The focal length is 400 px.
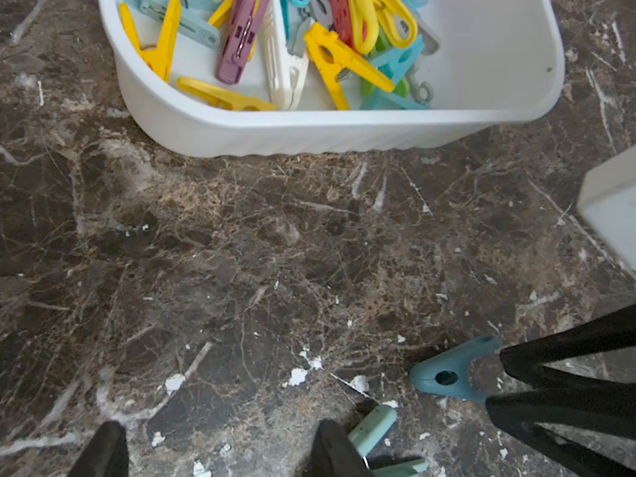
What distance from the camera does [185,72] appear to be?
0.204 m

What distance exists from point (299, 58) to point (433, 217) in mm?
125

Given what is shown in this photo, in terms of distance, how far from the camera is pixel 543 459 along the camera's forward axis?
0.284 metres

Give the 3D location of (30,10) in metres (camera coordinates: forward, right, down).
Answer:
(0.168, -0.142, -0.108)

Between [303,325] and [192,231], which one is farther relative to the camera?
[303,325]

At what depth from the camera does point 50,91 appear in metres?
0.168

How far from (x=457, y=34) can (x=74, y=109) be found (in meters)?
0.252

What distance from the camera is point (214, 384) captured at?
18.8 cm

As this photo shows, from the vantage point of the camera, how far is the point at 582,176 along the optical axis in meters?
0.360

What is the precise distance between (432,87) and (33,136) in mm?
252

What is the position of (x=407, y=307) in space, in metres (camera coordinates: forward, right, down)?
(0.253, 0.048, 0.037)

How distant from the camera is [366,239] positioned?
247 mm

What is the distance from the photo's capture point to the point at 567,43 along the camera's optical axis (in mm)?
388

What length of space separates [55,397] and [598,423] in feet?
0.710

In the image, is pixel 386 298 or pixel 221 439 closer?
pixel 221 439

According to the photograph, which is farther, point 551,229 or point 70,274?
point 551,229

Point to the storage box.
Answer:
(332, 133)

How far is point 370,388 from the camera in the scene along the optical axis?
0.756 feet
